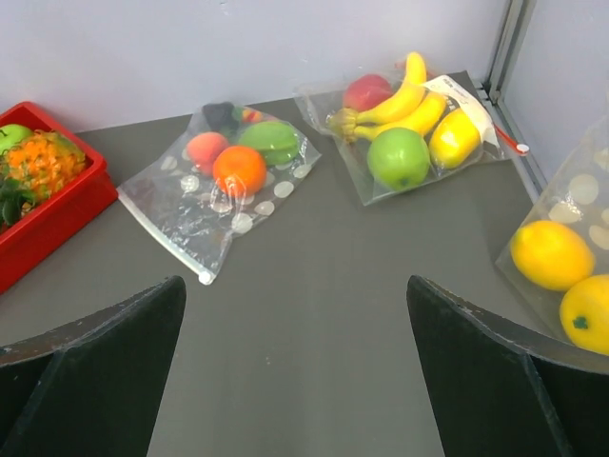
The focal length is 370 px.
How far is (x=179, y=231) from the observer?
53.4 centimetres

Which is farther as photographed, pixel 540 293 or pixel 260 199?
pixel 260 199

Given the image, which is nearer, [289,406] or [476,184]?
[289,406]

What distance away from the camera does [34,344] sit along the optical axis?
3.09 inches

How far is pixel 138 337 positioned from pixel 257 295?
36.1cm

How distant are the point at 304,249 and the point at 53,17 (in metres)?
0.508

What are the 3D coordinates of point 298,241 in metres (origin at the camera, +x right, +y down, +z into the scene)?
(-0.008, 0.013, 0.495)

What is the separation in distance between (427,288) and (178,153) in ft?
1.916

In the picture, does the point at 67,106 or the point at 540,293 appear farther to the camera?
the point at 67,106

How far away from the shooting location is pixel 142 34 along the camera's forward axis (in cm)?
57.0

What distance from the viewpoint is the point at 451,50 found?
61.2cm

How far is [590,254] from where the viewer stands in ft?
1.192

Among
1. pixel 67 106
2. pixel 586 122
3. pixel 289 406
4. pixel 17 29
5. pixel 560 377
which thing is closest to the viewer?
pixel 560 377

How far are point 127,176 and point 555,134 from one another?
2.094 feet

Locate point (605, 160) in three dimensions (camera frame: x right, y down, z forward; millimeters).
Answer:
(257, -61, 315)

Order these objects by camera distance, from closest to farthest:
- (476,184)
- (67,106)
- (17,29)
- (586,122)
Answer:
1. (586,122)
2. (476,184)
3. (17,29)
4. (67,106)

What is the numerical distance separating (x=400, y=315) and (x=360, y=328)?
0.155 ft

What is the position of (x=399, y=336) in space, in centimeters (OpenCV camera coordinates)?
(10.3, 11.4, 40.5)

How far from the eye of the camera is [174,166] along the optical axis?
0.613 m

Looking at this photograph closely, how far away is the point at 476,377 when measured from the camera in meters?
0.091

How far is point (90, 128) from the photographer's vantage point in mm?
710

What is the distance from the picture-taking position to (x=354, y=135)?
54.3 centimetres

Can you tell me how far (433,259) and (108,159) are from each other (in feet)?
1.862
